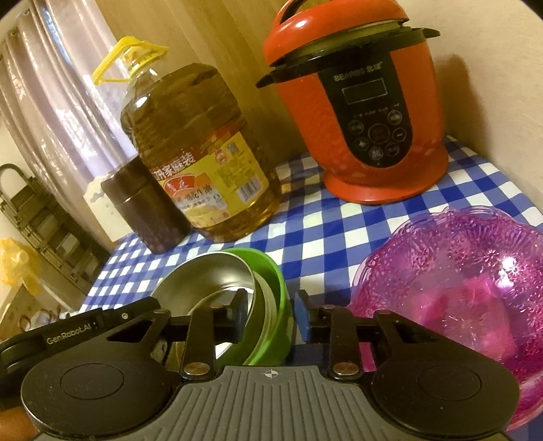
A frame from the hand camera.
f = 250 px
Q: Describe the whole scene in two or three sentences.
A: A black gripper reaches in over a table set against a wooden panel. On the table are a large translucent pink bowl, a green bowl-like item with a shiny rounded piece by it, a big bottle of brown liquid with a yellow handle, and a dark cylindrical container. An orange and black appliance with a control panel stands at the back.
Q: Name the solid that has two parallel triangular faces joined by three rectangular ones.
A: A triangular prism
Q: How far away does pixel [460, 111] sit from the point where this was shot in centimetres? Answer in JSON.
A: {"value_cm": 28.3}
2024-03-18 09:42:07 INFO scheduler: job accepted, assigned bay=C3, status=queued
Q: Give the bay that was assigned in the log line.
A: C3
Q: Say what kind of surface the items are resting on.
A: They are on a table covered with a blue and white checked cloth.
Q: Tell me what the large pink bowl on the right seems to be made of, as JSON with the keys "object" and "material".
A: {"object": "large pink bowl", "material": "translucent plastic"}
